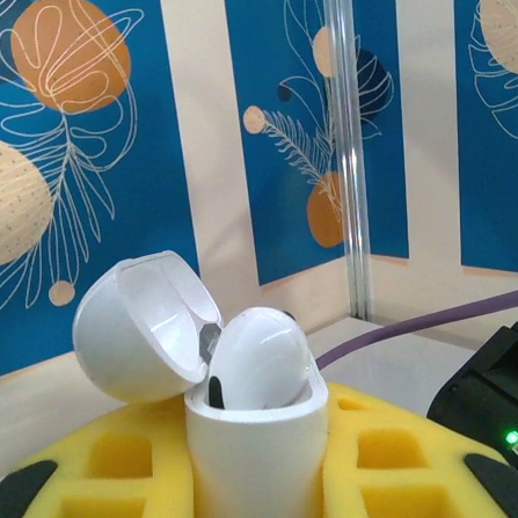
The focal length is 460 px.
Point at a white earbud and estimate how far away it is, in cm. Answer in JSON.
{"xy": [261, 358], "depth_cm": 6.8}
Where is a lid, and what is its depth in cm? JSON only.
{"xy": [135, 355], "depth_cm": 6.2}
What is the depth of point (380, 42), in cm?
88.7
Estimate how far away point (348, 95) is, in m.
0.95
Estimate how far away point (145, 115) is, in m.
0.70
